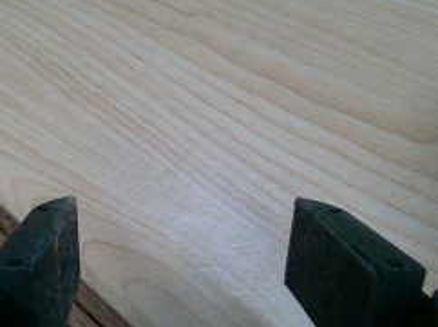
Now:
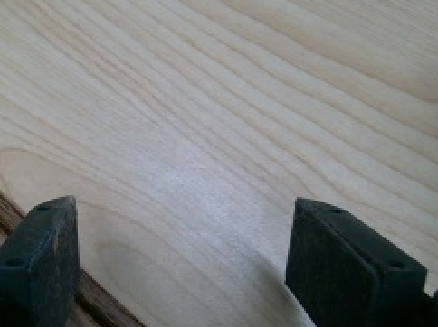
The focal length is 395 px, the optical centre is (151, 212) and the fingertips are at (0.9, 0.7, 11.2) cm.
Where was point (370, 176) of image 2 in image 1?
[366, 212]
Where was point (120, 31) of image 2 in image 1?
[138, 90]
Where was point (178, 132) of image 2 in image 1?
[191, 179]
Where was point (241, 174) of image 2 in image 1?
[249, 215]
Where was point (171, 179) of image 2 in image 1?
[185, 221]
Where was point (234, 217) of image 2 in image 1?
[243, 254]
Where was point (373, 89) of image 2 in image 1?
[368, 133]
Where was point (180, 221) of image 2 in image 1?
[194, 258]
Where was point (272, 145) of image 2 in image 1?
[276, 187]
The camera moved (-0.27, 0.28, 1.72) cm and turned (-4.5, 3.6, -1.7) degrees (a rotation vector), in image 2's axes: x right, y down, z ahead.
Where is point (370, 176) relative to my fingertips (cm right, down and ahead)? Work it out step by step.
Match in image 1: (366, 212)
Lens distortion: small
With the camera's turn undone = (366, 212) rotated by (4.5, -3.6, 1.7) degrees = (336, 187)
Disparity in x = 336 - 370 = -34 px
Pixels from centre = 336 - 151 = 185 px
Depth = (focal length * move right - pixels from centre * move ahead) / disparity = (395 * (-0.27) - 185 * 1.72) / (-34) = (-106.65 - 318.2) / (-34) = -424.85 / (-34) = 12.5 cm
Right of the camera = (x - centre x) * depth / focal length = (370 - 151) * 12.5 / 395 = 6.9 cm
Down from the camera = (y - centre y) * depth / focal length = (176 - 212) * 12.5 / 395 = -1.1 cm
From the fingertips = (right, down, depth) - fingertips = (6.9, -1.1, 12.5) - (0.9, 0.7, 11.2) = (6.0, -1.8, 1.3) cm
Between the fingers? no
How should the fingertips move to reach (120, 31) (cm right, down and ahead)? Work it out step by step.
Match in image 1: (138, 90)
Lens distortion: small
With the camera's turn undone = (138, 90) rotated by (4.5, -3.6, 1.7) degrees = (117, 54)
Disparity in y = 54 - 31 = 23 px
Pixels from centre = 54 - 212 = -158 px
Depth = (focal length * move down - pixels from centre * move ahead) / disparity = (395 * 0.28 - (-158) * 1.72) / 23 = (110.6 - (-271.76)) / 23 = 382.36 / 23 = 16.6 cm
Right of the camera = (x - centre x) * depth / focal length = (120 - 151) * 16.6 / 395 = -1.3 cm
Down from the camera = (y - centre y) * depth / focal length = (31 - 212) * 16.6 / 395 = -7.6 cm
From the fingertips = (right, down, depth) - fingertips = (-1.3, -7.6, 16.6) - (0.9, 0.7, 11.2) = (-2.2, -8.3, 5.4) cm
Between the fingers? no
